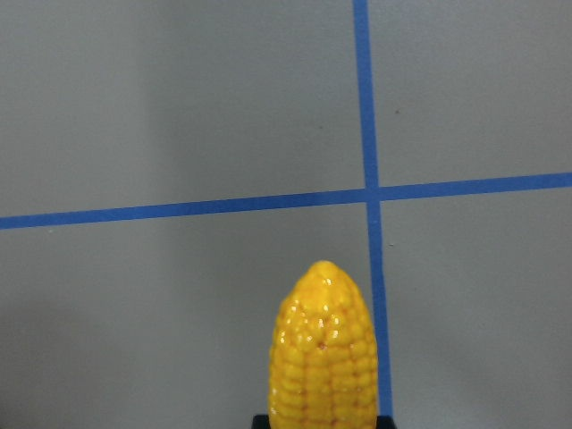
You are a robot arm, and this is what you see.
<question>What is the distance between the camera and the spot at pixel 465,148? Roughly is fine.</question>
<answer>29 centimetres.</answer>
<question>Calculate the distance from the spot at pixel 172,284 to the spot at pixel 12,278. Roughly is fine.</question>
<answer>14 centimetres.</answer>
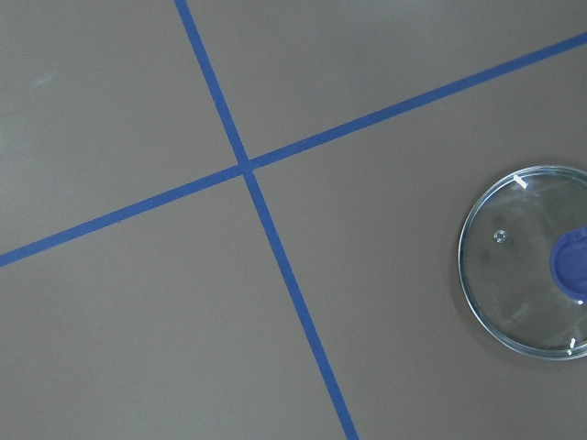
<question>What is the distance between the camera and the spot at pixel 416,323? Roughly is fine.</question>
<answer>38 centimetres.</answer>
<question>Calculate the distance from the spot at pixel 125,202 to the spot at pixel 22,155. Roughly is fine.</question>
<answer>10 centimetres.</answer>
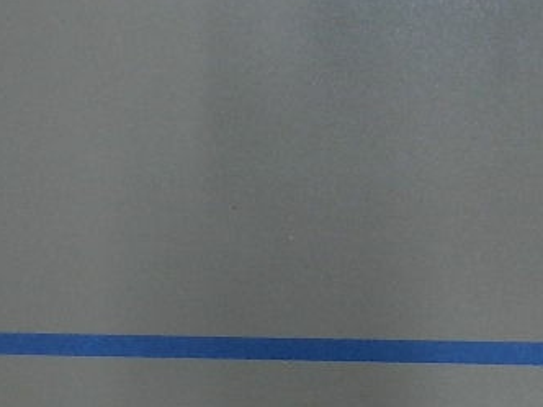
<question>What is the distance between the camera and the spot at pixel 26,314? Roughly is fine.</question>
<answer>36 centimetres.</answer>
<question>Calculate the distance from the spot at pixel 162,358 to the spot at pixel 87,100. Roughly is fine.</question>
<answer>12 centimetres.</answer>
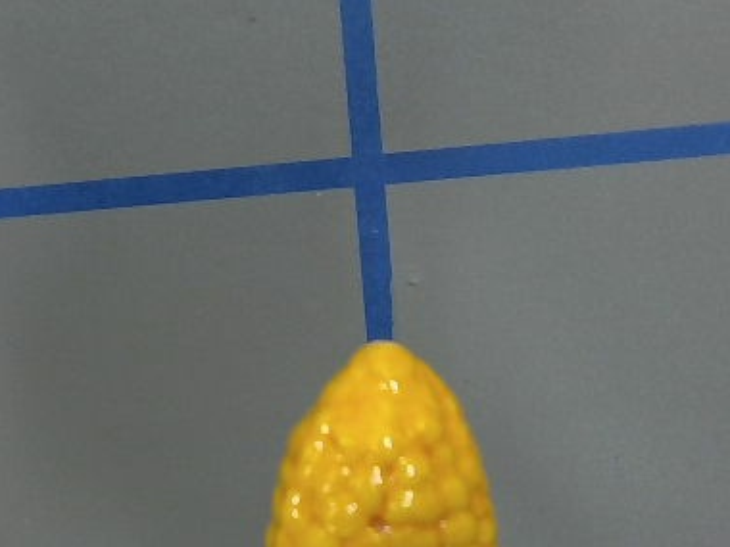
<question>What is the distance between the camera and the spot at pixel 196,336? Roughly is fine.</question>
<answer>30 centimetres.</answer>
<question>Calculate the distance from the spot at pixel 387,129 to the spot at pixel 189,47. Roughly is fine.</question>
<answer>7 centimetres.</answer>
